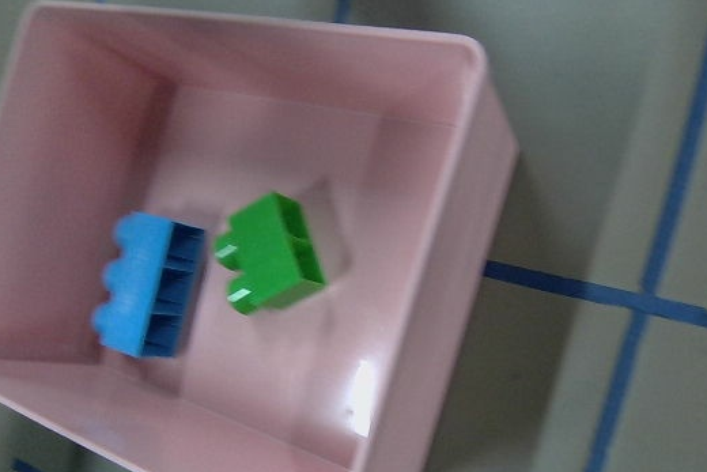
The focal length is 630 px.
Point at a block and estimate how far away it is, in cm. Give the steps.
Position in the image: (151, 280)
Opposite edges: (130, 353), (165, 219)
Apparent size = √((165 - 130)² + (353 - 219)²) = 138 px
True size ≈ 9.2 cm
Distance from the camera = focal length × true size / apparent size = 630 × 9.2 / 138 = 42.0 cm
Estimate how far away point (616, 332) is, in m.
0.34
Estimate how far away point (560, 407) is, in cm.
34.6
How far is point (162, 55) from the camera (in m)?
0.42
